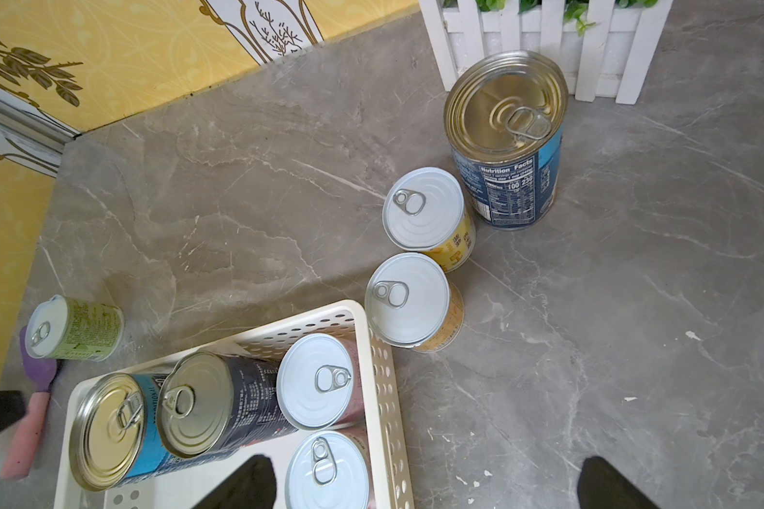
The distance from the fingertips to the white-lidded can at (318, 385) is 7.9 inches.
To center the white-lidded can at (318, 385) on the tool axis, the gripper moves 3.4 inches to the left and 4.1 inches down.
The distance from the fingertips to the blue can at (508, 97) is 9.4 inches.
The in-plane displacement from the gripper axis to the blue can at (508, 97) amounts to 2.5 inches to the right and 3.8 inches up.
